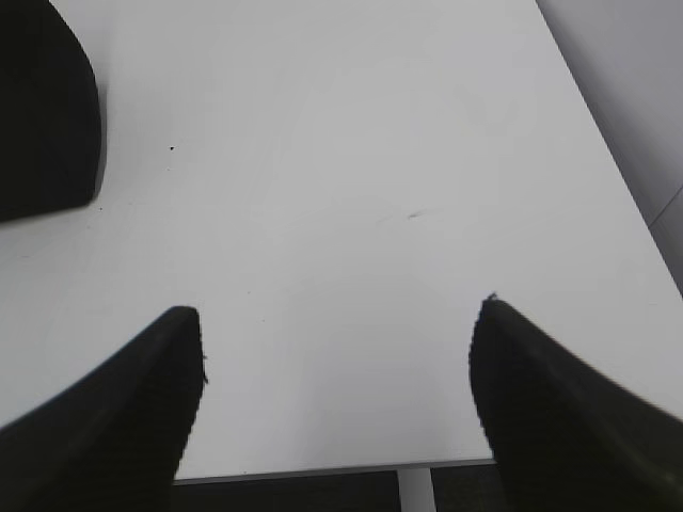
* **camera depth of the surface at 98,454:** 72 millimetres
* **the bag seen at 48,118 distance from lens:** 361 millimetres
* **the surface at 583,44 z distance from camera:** 512 millimetres
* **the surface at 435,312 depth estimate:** 363 millimetres
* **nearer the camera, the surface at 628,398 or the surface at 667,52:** the surface at 628,398
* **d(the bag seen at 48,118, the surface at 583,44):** 471 millimetres
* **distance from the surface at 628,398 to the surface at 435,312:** 284 millimetres
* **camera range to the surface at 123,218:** 404 millimetres
